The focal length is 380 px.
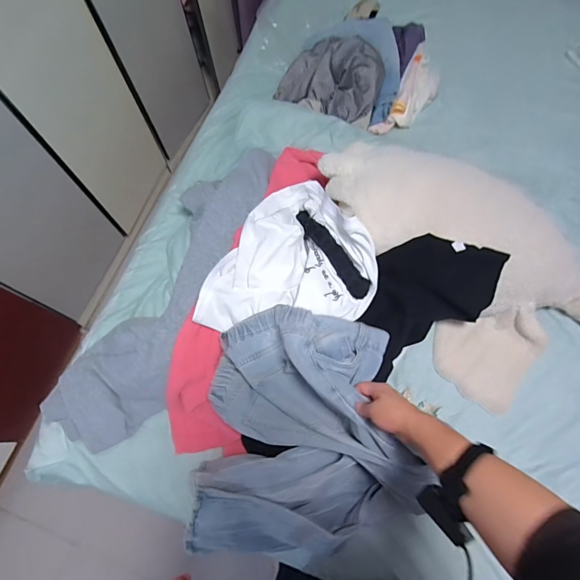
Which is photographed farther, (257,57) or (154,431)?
(257,57)

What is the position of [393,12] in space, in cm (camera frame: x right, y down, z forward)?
(40.6, -108.7, 149.6)

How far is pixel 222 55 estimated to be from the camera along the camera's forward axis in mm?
1875

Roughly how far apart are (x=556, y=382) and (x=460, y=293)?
314mm

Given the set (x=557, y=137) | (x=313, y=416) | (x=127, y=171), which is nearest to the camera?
(x=313, y=416)

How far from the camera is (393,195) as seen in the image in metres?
0.729

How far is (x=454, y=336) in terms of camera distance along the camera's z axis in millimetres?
840

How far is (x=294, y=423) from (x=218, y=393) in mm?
176

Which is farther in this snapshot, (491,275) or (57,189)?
(57,189)

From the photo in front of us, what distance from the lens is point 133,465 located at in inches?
33.07

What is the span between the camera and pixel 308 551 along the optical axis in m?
0.715

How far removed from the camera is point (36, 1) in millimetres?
1016

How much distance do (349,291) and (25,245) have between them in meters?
1.374

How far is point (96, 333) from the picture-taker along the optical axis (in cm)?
90.6

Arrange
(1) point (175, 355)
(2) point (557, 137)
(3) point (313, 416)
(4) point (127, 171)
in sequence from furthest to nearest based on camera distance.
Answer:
(4) point (127, 171) → (2) point (557, 137) → (1) point (175, 355) → (3) point (313, 416)

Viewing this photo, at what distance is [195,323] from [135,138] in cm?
95.3

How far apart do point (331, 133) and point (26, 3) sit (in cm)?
86.9

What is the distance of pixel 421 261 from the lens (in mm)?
758

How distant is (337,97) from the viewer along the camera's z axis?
42.41 inches

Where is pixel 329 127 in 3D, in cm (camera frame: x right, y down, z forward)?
(10.7, -44.3, 104.1)

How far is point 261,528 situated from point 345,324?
426mm

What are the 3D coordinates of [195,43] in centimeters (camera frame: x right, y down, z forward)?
(-38.2, -98.9, 153.3)

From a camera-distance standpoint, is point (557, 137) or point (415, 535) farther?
point (557, 137)
